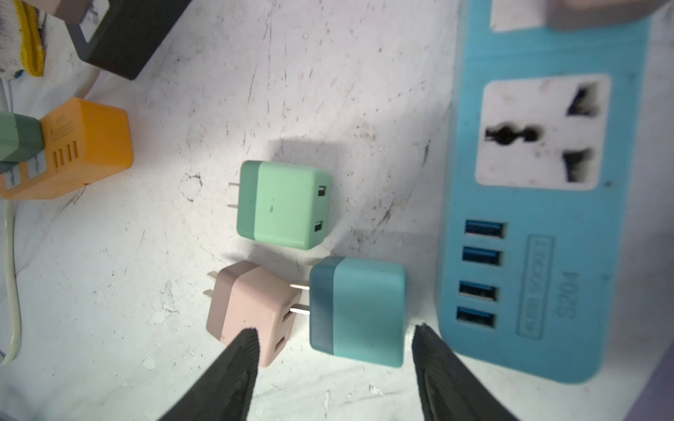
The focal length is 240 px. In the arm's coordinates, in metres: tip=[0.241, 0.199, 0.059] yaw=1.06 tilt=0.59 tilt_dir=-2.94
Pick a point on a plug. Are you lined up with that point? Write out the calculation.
Plug: pixel (253, 299)
Going straight down, the gripper lands at: (344, 318)
Gap right in the image ≈ -0.052 m
Gap up in the image ≈ 0.001 m
Image right, in the arm's axes = (cos(yaw), sin(yaw)) = (cos(1.06), sin(1.06)) = (0.489, 0.872)
Image up, in the arm's axes = (-sin(yaw), cos(yaw)) = (-0.872, 0.489)
Move = gap right × image right + gap up × image up = -0.052 × (0.489, 0.872) + 0.001 × (-0.872, 0.489) = (-0.026, -0.045) m
Goal = tip + move = (0.241, 0.199) + (-0.026, -0.045) = (0.215, 0.154) m
Distance to move = √((-0.026)² + (-0.045)²) = 0.052 m
Lined up (within 0.02 m)? 0.052 ≥ 0.02, so no
